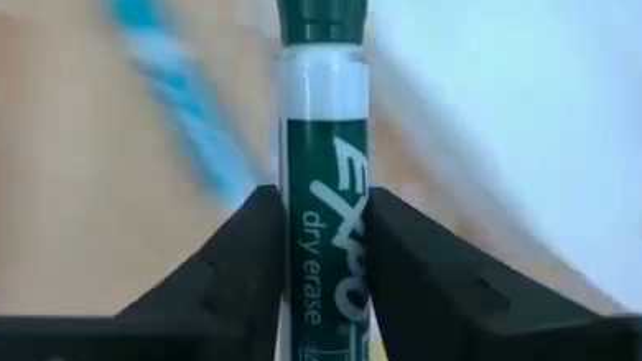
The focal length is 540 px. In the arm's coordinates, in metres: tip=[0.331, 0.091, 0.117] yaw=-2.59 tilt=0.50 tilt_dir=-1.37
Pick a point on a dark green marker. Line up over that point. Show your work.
Dark green marker: at (321, 61)
Spot straight below the gripper: (323, 203)
Gap right in the image ≈ -0.006 m
Gap up in the image ≈ 0.025 m
Image right, in the arm's axes = (cos(yaw), sin(yaw)) = (cos(-2.59), sin(-2.59)) = (-0.852, -0.524)
Image up, in the arm's axes = (-sin(yaw), cos(yaw)) = (0.524, -0.852)
Move = gap right × image right + gap up × image up = -0.006 × (-0.852, -0.524) + 0.025 × (0.524, -0.852) = (0.018, -0.018) m
New position = tip + move = (0.331, 0.091) + (0.018, -0.018) = (0.349, 0.073) m
Distance to move = √(0.018² + (-0.018)²) = 0.025 m
Lined up before moving (within 0.02 m)? 0.025 ≥ 0.02, so no
